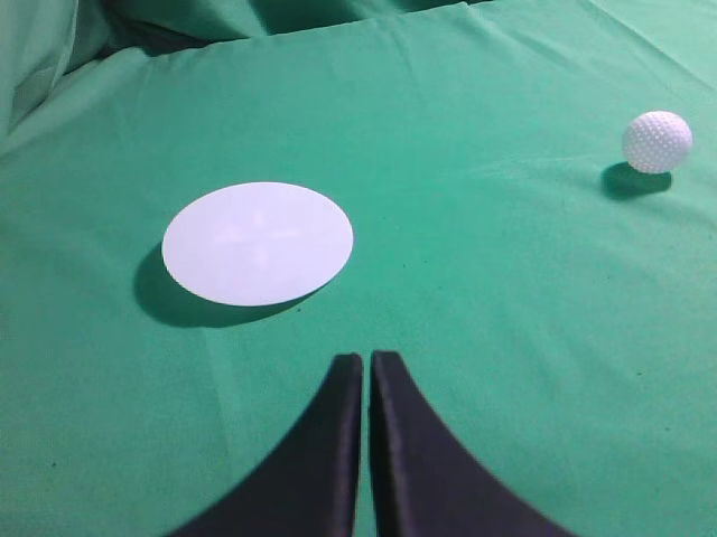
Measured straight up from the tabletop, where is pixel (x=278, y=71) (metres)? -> 0.000 meters
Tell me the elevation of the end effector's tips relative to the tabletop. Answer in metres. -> 0.116 meters
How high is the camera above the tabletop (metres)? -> 0.217 meters
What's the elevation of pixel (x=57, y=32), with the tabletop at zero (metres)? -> 0.057 meters
